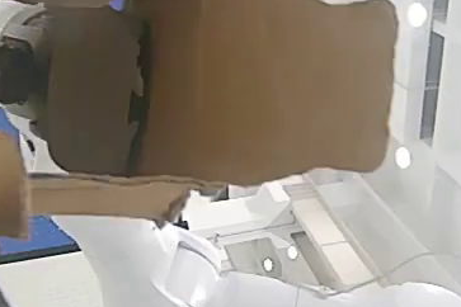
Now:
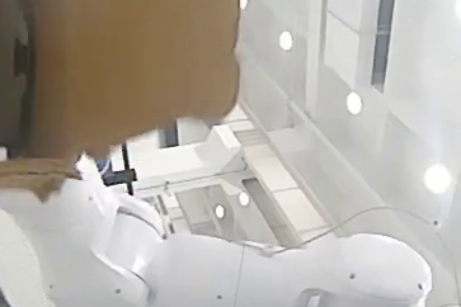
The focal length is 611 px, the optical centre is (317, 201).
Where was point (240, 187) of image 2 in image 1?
[289, 240]
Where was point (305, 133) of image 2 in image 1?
[354, 187]
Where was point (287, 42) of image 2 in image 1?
hidden
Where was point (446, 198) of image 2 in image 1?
out of view
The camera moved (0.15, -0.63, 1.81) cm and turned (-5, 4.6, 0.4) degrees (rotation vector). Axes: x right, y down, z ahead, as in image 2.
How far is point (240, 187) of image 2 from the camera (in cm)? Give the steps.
In image 1: (289, 240)
Lens distortion: small
With the camera's turn undone = (289, 240) rotated by (5, -4.6, -0.4) degrees = (240, 187)
Disparity in x = 240 − 240 = 0 px, too small to triangulate
Depth ≈ 727.8 cm
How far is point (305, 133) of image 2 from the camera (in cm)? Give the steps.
In image 1: (354, 187)
Lens distortion: small
With the camera's turn undone = (354, 187) rotated by (5, -4.6, -0.4) degrees = (305, 133)
Disparity in x = 305 − 305 = 0 px, too small to triangulate
Depth ≈ 741.8 cm
